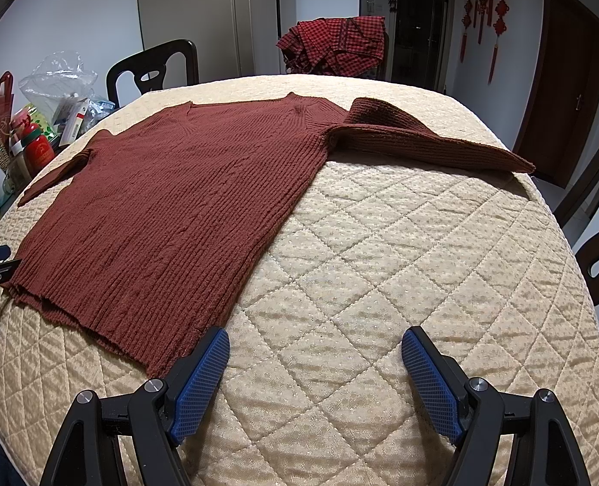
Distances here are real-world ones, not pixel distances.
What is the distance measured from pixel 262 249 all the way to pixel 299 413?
0.094 metres

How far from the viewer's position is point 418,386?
86mm

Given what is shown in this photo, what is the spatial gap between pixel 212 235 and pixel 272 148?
4.42 inches

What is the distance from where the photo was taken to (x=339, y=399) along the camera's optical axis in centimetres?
9.6

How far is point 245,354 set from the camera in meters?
0.114

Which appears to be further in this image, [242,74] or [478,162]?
[242,74]

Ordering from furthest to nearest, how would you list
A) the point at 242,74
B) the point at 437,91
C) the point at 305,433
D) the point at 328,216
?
the point at 437,91, the point at 242,74, the point at 328,216, the point at 305,433

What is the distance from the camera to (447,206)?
18.3cm

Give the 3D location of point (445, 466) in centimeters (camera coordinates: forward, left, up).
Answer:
(6.7, -5.9, -9.0)

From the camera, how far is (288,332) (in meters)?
0.121

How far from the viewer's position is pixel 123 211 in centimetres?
19.1

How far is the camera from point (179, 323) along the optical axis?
0.120 meters

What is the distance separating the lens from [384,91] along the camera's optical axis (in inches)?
17.91

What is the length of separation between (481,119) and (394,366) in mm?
2893

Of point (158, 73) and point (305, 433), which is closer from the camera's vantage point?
point (305, 433)

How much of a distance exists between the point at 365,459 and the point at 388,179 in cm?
19.7

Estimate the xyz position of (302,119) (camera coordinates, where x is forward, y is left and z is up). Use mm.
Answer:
(283, -3, 142)

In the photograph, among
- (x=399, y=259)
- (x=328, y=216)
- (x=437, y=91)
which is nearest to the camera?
(x=399, y=259)

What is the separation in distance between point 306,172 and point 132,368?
7.12 inches

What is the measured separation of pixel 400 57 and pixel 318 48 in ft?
8.848

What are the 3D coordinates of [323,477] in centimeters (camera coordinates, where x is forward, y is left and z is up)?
(7.2, -0.8, -9.0)

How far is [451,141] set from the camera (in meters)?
0.210

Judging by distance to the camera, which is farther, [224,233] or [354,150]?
[354,150]
